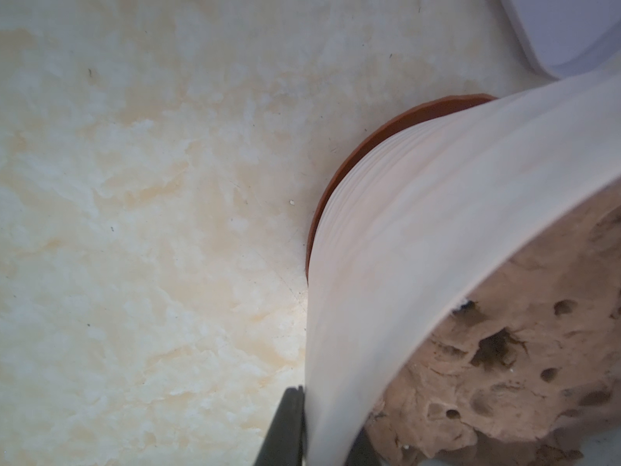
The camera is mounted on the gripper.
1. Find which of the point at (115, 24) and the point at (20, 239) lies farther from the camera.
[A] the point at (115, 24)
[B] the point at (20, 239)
[B] the point at (20, 239)
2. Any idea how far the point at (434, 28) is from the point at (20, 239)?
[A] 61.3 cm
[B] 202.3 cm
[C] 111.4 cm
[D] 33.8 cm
[D] 33.8 cm
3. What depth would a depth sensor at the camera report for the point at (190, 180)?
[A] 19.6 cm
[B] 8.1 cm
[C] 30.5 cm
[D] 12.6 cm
[A] 19.6 cm
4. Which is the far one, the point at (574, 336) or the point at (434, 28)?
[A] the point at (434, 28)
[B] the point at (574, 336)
[A] the point at (434, 28)
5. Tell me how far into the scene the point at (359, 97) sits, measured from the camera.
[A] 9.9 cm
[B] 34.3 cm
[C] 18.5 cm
[C] 18.5 cm
